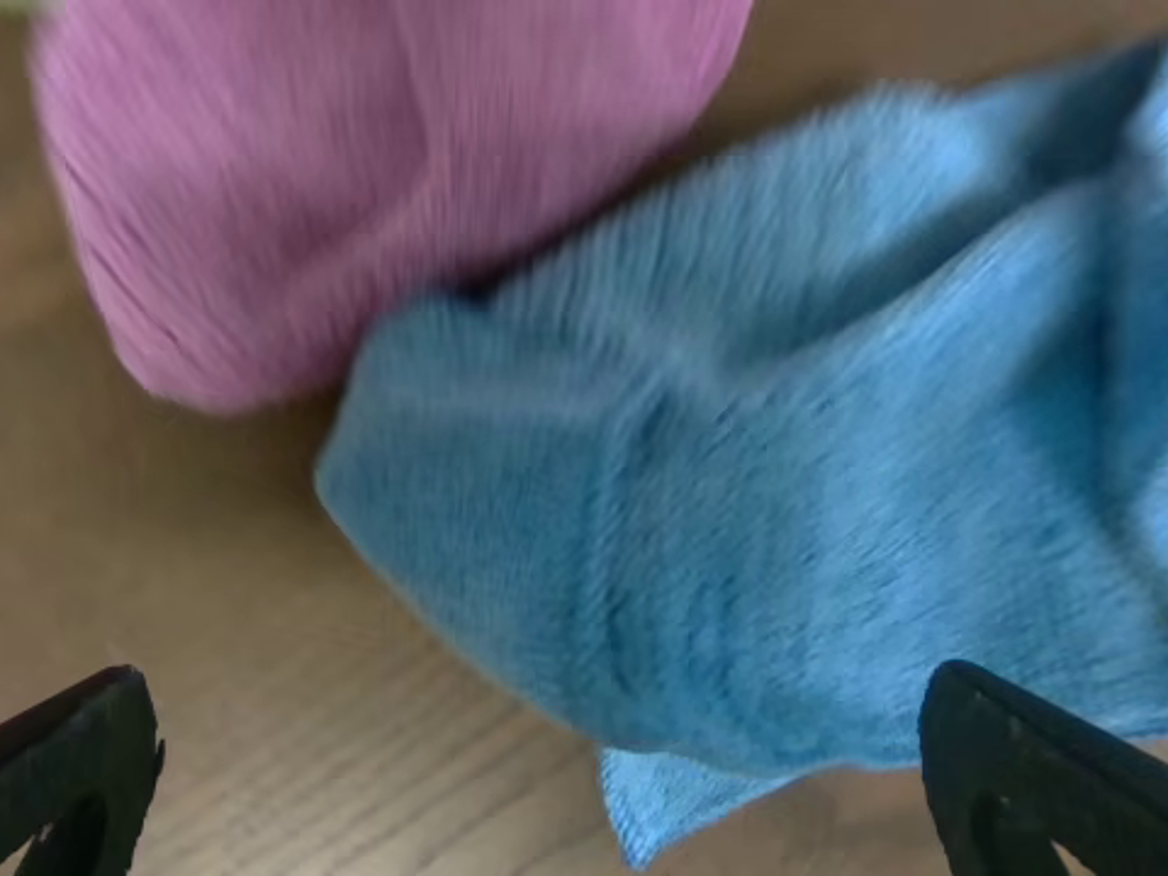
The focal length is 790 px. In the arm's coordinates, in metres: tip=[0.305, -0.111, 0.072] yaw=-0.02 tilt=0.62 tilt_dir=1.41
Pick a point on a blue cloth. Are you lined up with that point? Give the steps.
Blue cloth: pixel (984, 332)
Going straight down, the gripper lands at: (505, 688)
Offset right in the image ~ 0.106 m
Offset up in the image ~ 0.071 m
Image right, in the arm's axes = (cos(yaw), sin(yaw)) = (cos(-0.02), sin(-0.02)) = (1.000, -0.020)
Image up, in the arm's axes = (-sin(yaw), cos(yaw)) = (0.020, 1.000)
Move = offset right * image right + offset up * image up = 0.106 * (1.000, -0.020) + 0.071 * (0.020, 1.000) = (0.107, 0.069) m
New position = tip + move = (0.305, -0.111) + (0.107, 0.069) = (0.412, -0.042) m
Length of the move = sqrt(0.107**2 + 0.069**2) = 0.127 m
Lined up (within 0.02 m)? 0.127 >= 0.02, so no
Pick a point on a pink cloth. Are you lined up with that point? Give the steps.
Pink cloth: pixel (319, 149)
Going straight down, the gripper lands at: (505, 688)
Offset right in the image ~ -0.037 m
Offset up in the image ~ 0.103 m
Image right, in the arm's axes = (cos(yaw), sin(yaw)) = (cos(-0.02), sin(-0.02)) = (1.000, -0.020)
Image up, in the arm's axes = (-sin(yaw), cos(yaw)) = (0.020, 1.000)
Move = offset right * image right + offset up * image up = -0.037 * (1.000, -0.020) + 0.103 * (0.020, 1.000) = (-0.035, 0.104) m
New position = tip + move = (0.305, -0.111) + (-0.035, 0.104) = (0.270, -0.007) m
Length of the move = sqrt((-0.035)**2 + 0.104**2) = 0.110 m
Lined up (within 0.02 m)? 0.110 >= 0.02, so no
